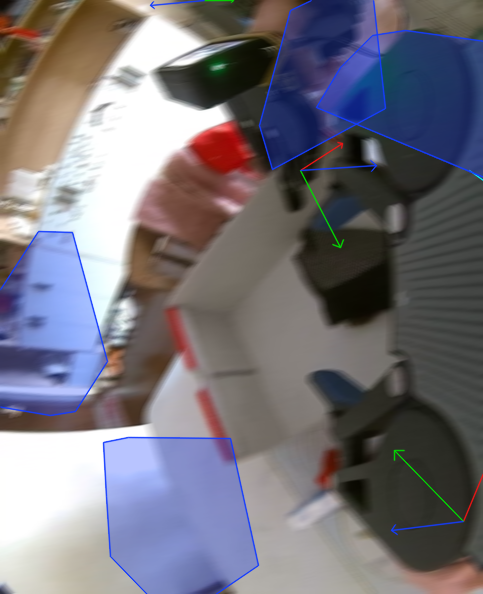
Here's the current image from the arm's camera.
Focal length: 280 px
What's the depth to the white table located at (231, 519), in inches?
14
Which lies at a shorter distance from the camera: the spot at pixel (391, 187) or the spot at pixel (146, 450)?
spot at pixel (391, 187)
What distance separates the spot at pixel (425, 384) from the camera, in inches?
2
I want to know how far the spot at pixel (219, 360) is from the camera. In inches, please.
14
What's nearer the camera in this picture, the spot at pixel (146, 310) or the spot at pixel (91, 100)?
spot at pixel (91, 100)
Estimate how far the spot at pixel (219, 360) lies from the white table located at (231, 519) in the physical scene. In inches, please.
12
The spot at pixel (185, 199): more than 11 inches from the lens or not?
yep
